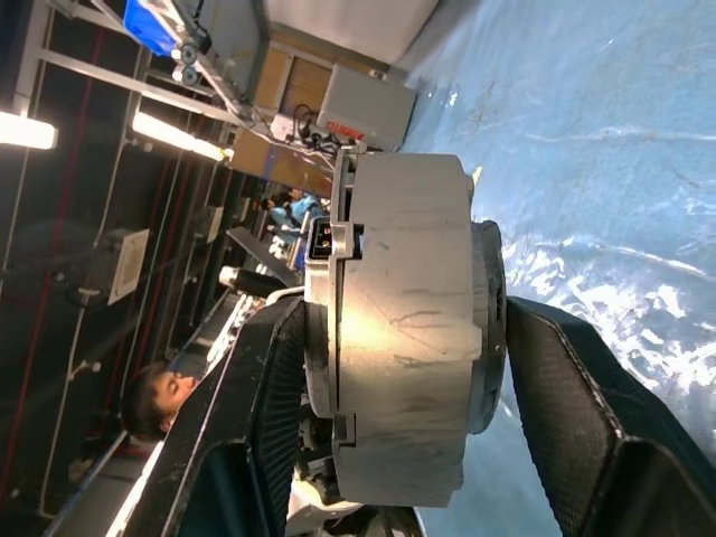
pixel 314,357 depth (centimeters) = 9.7
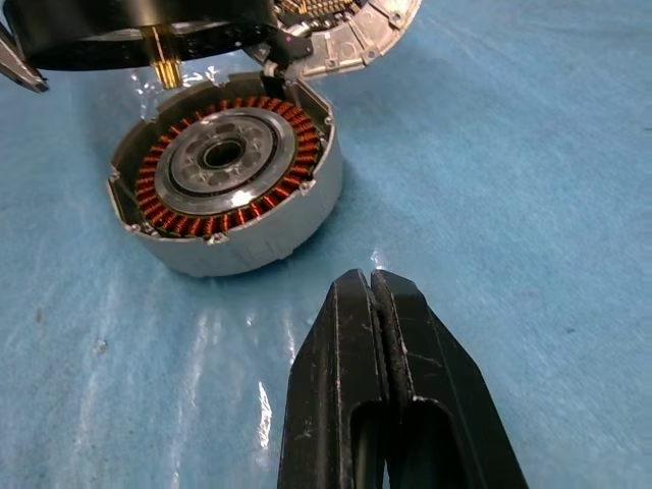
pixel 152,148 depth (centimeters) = 17.3
